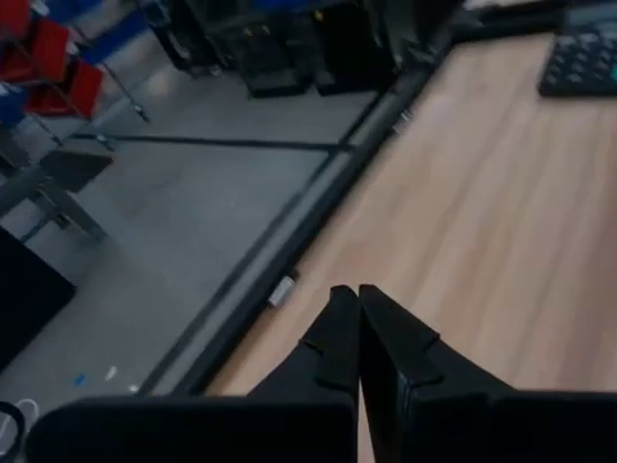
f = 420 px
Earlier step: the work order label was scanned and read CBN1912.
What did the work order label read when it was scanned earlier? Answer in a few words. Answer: CBN1912
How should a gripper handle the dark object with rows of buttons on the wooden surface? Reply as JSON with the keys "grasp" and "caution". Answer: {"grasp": "hold it gently by its outer edges", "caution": "avoid pressing the buttons"}
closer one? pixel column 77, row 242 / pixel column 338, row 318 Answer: pixel column 338, row 318
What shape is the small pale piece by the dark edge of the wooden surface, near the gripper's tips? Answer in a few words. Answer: Roughly rectangular
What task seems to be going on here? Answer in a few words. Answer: Unclear; gripper over a wooden surface
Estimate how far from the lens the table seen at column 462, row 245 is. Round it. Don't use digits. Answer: thirty-seven centimetres
